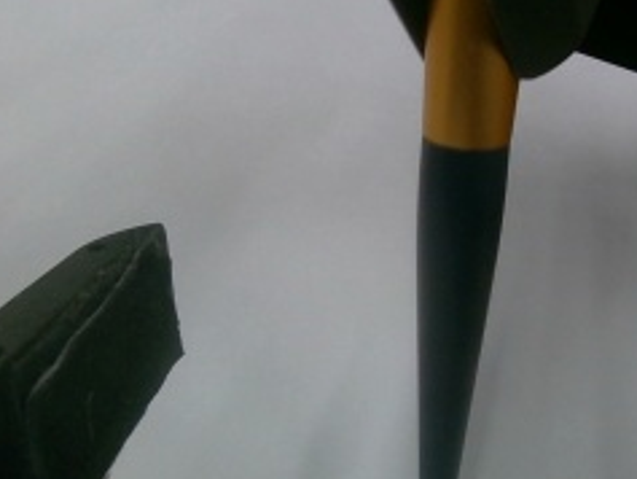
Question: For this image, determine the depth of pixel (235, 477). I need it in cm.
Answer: 18.6 centimetres.

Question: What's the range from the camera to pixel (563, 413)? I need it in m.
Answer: 0.214 metres.

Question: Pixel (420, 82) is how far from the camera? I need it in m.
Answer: 0.390 metres.

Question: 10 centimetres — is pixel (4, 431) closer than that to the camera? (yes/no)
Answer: Yes.

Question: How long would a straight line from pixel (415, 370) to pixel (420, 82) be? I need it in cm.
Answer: 23.3 centimetres.

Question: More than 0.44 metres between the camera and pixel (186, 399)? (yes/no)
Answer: No.

